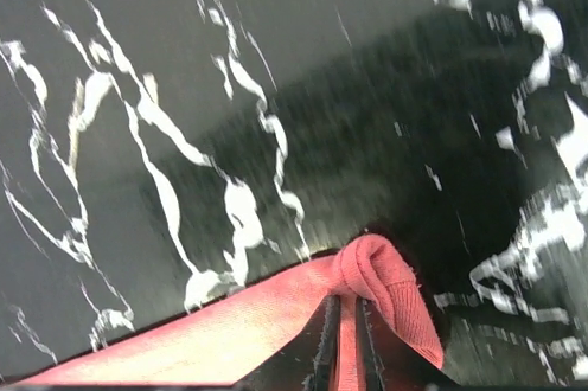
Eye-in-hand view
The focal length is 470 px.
Query: How far are you from the pink cloth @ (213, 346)? Measure from the fingertips. Reply in plain English.
Result: From the end effector fingertips to the pink cloth it is 0.055 metres.
